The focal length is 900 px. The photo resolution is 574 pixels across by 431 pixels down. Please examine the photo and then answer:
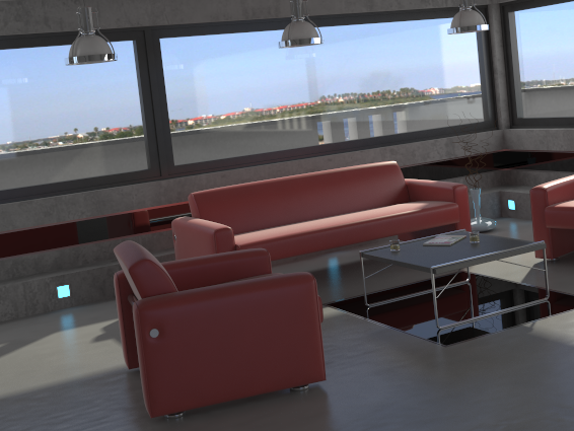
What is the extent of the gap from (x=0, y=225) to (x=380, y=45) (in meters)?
4.49

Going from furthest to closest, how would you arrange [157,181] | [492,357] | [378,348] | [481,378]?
[157,181] → [378,348] → [492,357] → [481,378]

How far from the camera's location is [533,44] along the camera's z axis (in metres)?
10.2

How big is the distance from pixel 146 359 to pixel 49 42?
4.31 metres

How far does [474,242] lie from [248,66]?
351 centimetres

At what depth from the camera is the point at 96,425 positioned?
511cm

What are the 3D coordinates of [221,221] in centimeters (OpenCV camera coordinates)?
(-59, 5, 813)

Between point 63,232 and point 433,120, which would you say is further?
point 433,120

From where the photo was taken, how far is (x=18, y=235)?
323 inches

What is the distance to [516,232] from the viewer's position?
9.25 meters

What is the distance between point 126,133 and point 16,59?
122 centimetres

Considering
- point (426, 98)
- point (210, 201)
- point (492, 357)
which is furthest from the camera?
point (426, 98)

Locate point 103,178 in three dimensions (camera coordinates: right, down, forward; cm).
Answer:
(-173, -35, 860)

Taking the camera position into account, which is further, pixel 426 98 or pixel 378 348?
pixel 426 98

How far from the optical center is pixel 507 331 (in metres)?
5.95

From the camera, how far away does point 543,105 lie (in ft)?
33.5

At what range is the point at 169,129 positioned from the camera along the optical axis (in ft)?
29.0

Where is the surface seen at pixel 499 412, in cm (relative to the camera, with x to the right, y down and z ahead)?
(108, 100, 461)

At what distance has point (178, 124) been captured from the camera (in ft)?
29.4

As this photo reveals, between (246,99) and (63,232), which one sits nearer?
(63,232)

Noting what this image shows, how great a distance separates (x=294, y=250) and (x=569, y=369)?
2.95m

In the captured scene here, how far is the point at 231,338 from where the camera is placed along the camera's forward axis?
506cm

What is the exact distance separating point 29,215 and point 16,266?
0.47m
